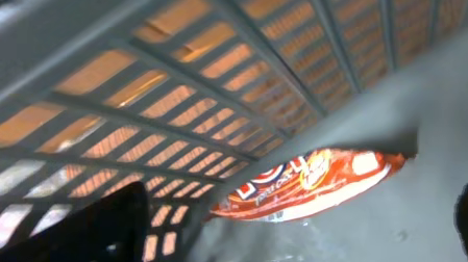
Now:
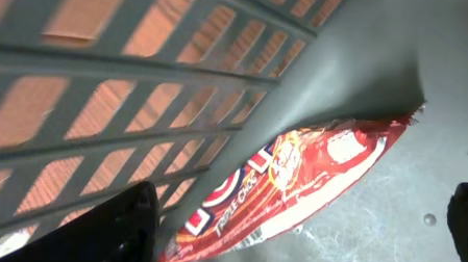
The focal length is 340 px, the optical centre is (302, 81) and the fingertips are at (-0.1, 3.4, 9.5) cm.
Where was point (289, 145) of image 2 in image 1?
[321, 157]
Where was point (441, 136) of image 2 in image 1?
[422, 179]
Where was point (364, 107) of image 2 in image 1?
[376, 147]
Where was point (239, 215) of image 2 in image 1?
[273, 196]
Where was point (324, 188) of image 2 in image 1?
[339, 191]
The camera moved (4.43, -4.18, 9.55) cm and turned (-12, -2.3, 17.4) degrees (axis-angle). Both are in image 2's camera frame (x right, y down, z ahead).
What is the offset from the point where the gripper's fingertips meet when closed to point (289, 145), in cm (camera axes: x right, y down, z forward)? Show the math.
Same point in image 1: (321, 157)
Lens distortion: small
With the camera's turn undone = (321, 157) rotated by (12, 2.3, -17.4) degrees = (345, 75)
Parallax in y = 75 - 145 = -70 px
Pixels from centre = 75 - 81 = -6 px
Depth = (focal length × move down - pixels from centre × move ahead) / parallax = (340 × (-4.18) - (-6) × 9.55) / (-70) = (-1421.2 - (-57.3)) / (-70) = -1363.9 / (-70) = 19.5 cm
Right of the camera = (x - centre x) × depth / focal length = (289 - 302) × 19.5 / 340 = -0.7 cm
Down from the camera = (y - centre y) × depth / focal length = (145 - 81) × 19.5 / 340 = 3.7 cm
From the fingertips = (right, down, depth) - fingertips = (-0.7, 3.7, 19.5) - (-0.1, 3.4, 9.5) = (-0.6, 0.3, 10.0) cm
Is that point where the fingertips would close? no
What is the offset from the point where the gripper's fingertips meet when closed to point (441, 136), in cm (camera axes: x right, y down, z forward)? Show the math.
Same point in image 1: (422, 179)
Lens distortion: small
With the camera's turn undone = (422, 179) rotated by (12, 2.3, -17.4) degrees = (447, 66)
Parallax in y = 66 - 136 = -70 px
Pixels from centre = 66 - 81 = -15 px
Depth = (focal length × move down - pixels from centre × move ahead) / parallax = (340 × (-4.18) - (-15) × 9.55) / (-70) = (-1421.2 - (-143.25)) / (-70) = -1277.95 / (-70) = 18.3 cm
Right of the camera = (x - centre x) × depth / focal length = (441 - 302) × 18.3 / 340 = 7.5 cm
Down from the camera = (y - centre y) × depth / focal length = (136 - 81) × 18.3 / 340 = 3.0 cm
From the fingertips = (right, down, depth) - fingertips = (7.5, 3.0, 18.3) - (-0.1, 3.4, 9.5) = (7.6, -0.4, 8.8) cm
Is that point where the fingertips would close? no
